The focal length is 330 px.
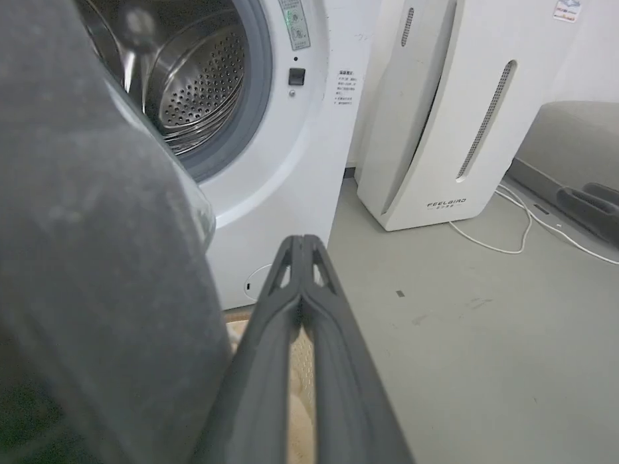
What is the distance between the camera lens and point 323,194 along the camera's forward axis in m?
0.565

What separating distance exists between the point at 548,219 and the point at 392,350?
35.48 inches

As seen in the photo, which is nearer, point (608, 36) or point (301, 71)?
point (301, 71)

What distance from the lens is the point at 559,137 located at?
116.1cm

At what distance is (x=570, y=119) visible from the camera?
1118mm

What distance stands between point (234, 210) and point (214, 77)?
0.398 meters

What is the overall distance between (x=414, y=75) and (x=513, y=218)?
0.697 metres

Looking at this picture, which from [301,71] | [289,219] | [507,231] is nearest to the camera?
[301,71]

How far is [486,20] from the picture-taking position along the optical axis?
626 millimetres

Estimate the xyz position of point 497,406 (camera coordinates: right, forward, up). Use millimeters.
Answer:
(361, 618, -336)

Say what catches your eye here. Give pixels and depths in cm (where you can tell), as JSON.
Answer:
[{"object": "blurred door", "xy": [53, 228]}, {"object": "grey seat", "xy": [617, 141], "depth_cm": 99.9}]

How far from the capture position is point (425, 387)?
0.633 metres

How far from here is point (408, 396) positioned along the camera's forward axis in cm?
61.4

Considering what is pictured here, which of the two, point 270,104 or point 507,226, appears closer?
point 270,104

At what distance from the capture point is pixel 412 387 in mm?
629

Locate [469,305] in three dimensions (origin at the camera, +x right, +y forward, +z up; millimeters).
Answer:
(399, 811, -184)

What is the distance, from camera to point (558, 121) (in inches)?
45.58

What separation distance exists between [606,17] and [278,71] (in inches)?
53.57
